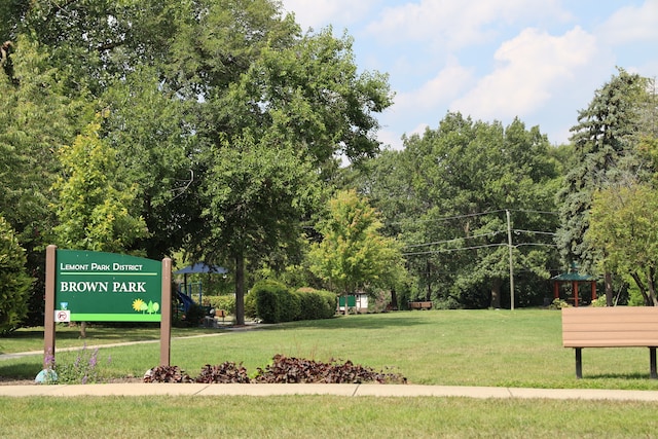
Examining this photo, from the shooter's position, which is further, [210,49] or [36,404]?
[210,49]

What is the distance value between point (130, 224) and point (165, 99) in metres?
7.21

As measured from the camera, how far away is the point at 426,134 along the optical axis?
76500mm

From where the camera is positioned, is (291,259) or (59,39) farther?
(291,259)

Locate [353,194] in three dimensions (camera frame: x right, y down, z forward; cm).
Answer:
(171, -174, 5706)

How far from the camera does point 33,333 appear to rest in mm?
24109

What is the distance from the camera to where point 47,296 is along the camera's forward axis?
11750mm

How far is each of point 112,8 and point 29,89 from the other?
22.9ft

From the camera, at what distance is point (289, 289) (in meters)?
42.7

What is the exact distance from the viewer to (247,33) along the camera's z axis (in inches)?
1352

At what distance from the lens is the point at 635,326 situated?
10.8 m

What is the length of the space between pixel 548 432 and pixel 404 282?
64.9 metres

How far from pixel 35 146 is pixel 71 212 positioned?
4.24m

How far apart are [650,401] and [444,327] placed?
2021cm

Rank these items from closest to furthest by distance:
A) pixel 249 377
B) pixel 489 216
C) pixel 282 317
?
pixel 249 377 < pixel 282 317 < pixel 489 216

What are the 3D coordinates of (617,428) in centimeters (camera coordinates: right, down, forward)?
(255, 184, 714)

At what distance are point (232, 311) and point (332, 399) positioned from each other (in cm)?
4062

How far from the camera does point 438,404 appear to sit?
8.55 meters

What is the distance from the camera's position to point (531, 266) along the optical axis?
226 feet

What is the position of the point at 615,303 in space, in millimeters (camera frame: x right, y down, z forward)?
(17968, 5290, 50688)

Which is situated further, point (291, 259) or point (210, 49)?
point (291, 259)

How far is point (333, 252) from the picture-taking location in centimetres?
5522

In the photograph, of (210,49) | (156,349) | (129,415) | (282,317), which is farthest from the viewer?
(282,317)
